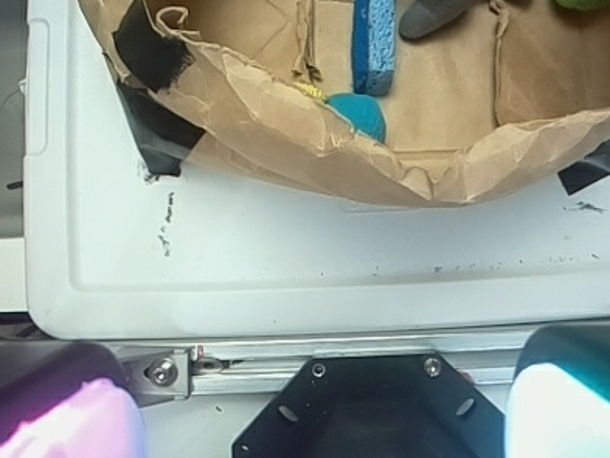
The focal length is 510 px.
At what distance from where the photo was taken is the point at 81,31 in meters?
0.29

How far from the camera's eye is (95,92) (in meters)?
0.29

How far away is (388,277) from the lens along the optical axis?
11.08 inches

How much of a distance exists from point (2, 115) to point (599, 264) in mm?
423

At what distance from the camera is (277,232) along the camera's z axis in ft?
0.93

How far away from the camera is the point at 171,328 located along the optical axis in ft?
0.94

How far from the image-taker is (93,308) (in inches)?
11.38

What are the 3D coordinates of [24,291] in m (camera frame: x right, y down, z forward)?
(-0.171, 0.038, 0.309)

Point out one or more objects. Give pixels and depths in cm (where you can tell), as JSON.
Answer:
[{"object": "blue sponge", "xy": [374, 20], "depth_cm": 25.7}, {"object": "white tray", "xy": [348, 264], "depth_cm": 28.2}, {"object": "bag", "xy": [222, 124]}]

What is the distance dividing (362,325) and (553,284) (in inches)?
4.18

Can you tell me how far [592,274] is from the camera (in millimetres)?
276

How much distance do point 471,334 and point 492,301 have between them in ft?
0.07

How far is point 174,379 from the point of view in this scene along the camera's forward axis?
286 mm

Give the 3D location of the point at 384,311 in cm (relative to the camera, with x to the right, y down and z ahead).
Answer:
(4.3, 4.5, 28.1)

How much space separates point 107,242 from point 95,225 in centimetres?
1.2
